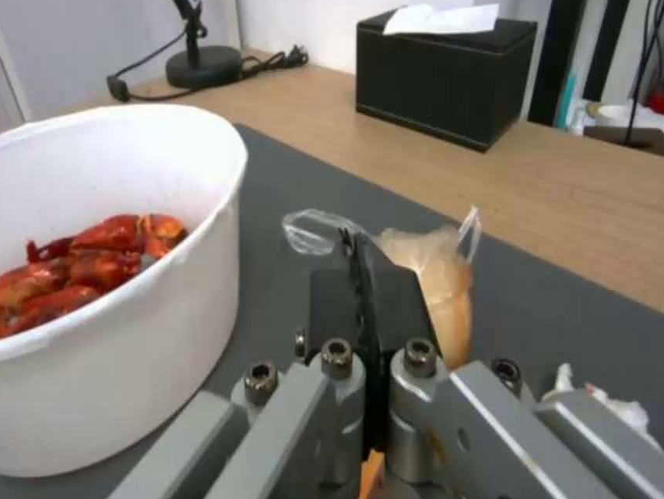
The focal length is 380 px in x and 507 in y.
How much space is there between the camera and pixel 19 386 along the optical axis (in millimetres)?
156

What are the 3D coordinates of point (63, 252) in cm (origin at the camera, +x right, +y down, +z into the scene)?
(-23.1, 0.2, 31.8)

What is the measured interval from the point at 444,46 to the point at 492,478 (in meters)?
0.443

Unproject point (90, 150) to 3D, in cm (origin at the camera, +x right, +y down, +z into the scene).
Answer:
(-20.9, -6.5, 32.1)

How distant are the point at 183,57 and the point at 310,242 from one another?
0.545m

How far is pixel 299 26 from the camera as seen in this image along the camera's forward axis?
78.7cm

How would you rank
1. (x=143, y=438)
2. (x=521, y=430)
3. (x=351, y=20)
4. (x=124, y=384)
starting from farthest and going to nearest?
(x=351, y=20)
(x=143, y=438)
(x=124, y=384)
(x=521, y=430)

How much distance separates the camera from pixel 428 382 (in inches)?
3.56

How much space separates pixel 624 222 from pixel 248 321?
14.35 inches

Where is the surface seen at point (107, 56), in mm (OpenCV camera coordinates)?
(-533, -344, 885)

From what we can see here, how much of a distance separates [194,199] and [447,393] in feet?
0.948

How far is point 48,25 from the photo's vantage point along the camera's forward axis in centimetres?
78.9

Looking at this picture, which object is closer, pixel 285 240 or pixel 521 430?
pixel 521 430

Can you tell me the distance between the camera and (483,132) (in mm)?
466

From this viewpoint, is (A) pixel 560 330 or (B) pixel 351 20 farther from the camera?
(B) pixel 351 20

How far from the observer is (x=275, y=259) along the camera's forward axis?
1.101 feet

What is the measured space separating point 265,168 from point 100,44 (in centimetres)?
68.3

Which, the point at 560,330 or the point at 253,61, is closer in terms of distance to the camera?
the point at 560,330

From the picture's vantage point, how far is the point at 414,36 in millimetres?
475

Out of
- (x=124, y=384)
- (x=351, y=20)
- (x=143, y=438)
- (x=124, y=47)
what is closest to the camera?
(x=124, y=384)

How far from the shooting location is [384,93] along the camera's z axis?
535mm

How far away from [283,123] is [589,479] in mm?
531

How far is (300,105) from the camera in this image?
59.7 centimetres
